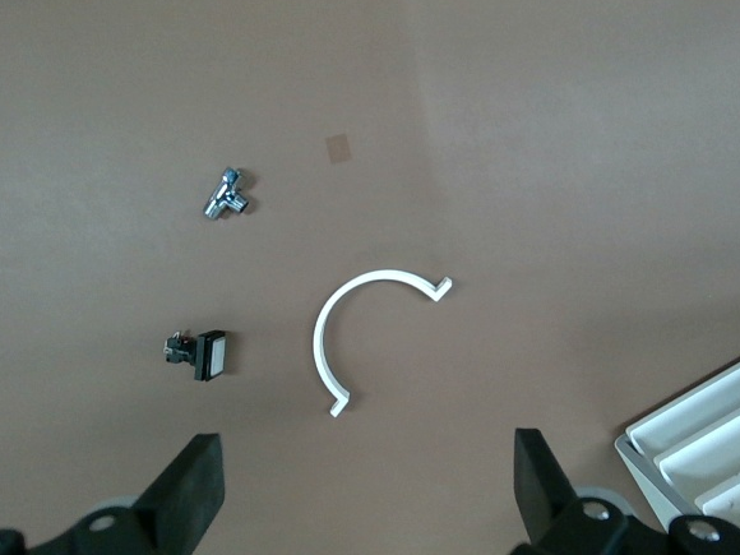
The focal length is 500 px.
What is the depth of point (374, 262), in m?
0.553
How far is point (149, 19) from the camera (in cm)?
53.6
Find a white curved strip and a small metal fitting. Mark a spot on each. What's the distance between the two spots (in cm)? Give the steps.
White curved strip: pixel (436, 292), depth ≈ 53.7 cm
Small metal fitting: pixel (226, 197), depth ≈ 53.5 cm
Gap across the image ≈ 25.1 cm
Depth gap = 53.7 − 53.5 = 0.2 cm
Straight-line distance = √(gap across the image² + depth gap²) = √(25.1² + 0.2²) = 25.1 cm
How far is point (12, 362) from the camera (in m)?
0.555
